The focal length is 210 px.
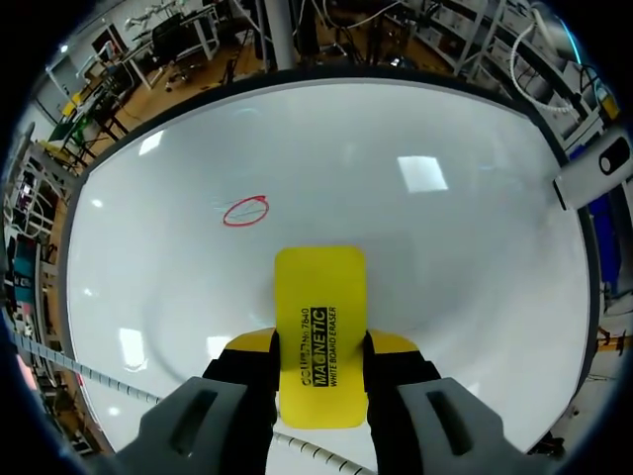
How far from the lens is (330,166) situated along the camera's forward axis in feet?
0.505

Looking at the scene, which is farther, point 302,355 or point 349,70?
point 349,70

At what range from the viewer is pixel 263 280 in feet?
0.439

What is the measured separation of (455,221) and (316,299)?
12.4 centimetres

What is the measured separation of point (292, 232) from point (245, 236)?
34 mm

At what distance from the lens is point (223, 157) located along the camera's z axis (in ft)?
0.529

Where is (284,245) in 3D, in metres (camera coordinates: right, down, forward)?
(-0.025, 0.002, 0.139)

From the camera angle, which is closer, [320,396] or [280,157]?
[320,396]

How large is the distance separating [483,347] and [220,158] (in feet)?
0.907

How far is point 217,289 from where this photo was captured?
0.435 ft

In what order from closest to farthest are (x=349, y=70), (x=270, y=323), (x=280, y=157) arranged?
(x=270, y=323) → (x=280, y=157) → (x=349, y=70)

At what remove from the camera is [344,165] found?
15.4cm

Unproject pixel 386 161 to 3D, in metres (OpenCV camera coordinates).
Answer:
(0.052, -0.065, 0.154)

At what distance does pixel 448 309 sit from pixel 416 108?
19.8 centimetres

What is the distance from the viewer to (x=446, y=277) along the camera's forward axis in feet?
0.426

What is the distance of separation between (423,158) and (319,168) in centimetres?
9.1

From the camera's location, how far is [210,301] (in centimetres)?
13.1

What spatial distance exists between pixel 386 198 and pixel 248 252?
106mm

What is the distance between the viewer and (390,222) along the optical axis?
14.1 cm

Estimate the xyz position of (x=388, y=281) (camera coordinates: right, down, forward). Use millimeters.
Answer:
(44, 26, 131)

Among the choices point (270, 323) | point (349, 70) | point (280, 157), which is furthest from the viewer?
point (349, 70)

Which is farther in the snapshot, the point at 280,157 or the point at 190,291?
the point at 280,157

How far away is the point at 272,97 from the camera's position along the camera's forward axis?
18.1cm
